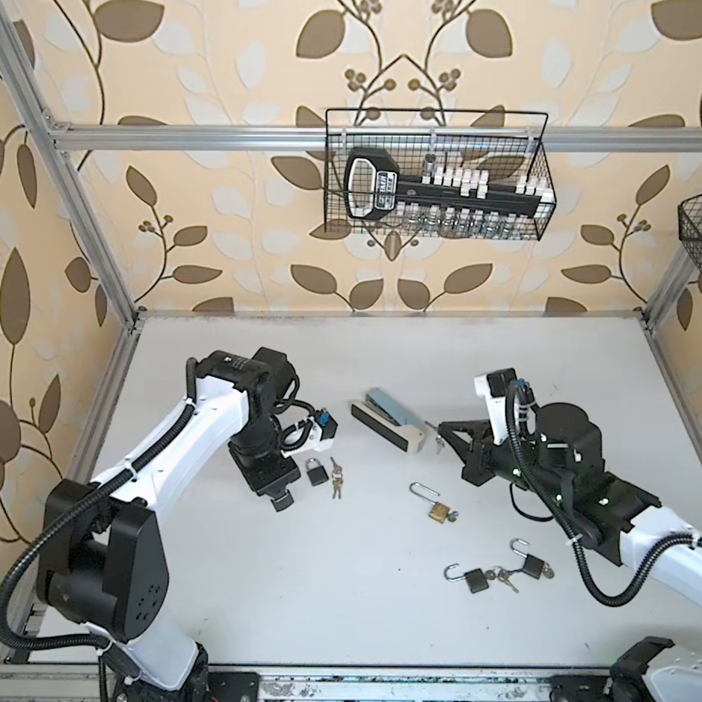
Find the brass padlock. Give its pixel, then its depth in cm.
(439, 513), 92.8 cm
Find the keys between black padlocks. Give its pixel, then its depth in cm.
(502, 573), 86.6 cm
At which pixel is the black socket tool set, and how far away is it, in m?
(427, 196), 0.840 m
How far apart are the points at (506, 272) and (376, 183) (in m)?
0.449
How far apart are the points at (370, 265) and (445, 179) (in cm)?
34.6
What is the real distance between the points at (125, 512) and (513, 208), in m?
0.695
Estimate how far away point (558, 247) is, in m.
1.128
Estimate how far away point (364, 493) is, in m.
0.964
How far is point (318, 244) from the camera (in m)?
1.118
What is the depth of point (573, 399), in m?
1.086
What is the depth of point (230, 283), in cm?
120.1
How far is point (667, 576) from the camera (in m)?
0.537
